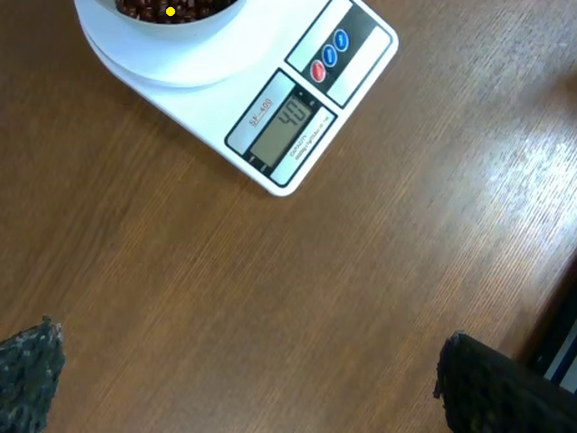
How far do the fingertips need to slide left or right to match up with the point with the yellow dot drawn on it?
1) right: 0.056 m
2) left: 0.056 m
2)
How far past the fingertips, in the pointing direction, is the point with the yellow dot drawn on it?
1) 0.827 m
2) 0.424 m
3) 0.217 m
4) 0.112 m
3)
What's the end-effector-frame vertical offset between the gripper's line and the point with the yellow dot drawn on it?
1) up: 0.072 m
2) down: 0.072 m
1)
